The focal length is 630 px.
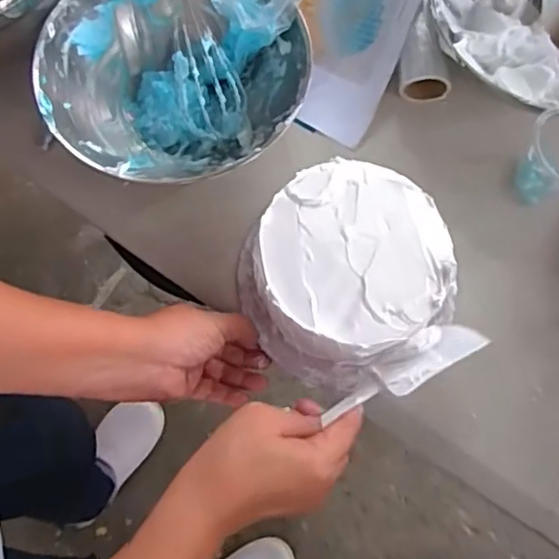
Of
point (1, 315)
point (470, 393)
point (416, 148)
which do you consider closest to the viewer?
point (1, 315)

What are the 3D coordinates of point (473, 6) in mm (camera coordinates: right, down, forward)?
(211, -297, 641)

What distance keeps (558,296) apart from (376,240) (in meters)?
0.196

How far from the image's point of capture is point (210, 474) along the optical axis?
1.415 feet

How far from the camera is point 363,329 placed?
482mm

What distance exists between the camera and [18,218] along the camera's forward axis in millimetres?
1438

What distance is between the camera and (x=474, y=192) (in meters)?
0.618

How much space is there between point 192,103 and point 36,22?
0.537ft

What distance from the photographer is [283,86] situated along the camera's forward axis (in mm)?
601

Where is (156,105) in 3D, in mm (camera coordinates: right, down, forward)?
(-125, -177, 611)

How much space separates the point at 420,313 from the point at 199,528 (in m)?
0.213

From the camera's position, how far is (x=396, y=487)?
1268mm

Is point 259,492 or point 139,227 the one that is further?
point 139,227

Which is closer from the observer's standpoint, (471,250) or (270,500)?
(270,500)

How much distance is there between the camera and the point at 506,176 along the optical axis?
609mm

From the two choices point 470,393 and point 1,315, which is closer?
point 1,315

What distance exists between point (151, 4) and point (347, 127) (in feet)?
0.790

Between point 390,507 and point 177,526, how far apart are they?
925 millimetres

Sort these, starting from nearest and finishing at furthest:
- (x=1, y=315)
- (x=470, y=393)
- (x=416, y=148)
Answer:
(x=1, y=315) → (x=470, y=393) → (x=416, y=148)

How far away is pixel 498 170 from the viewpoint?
61.3cm

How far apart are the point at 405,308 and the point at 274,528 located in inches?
36.34

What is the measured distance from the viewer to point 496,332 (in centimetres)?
57.6

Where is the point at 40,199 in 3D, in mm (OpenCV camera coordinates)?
(-555, -191, 1433)
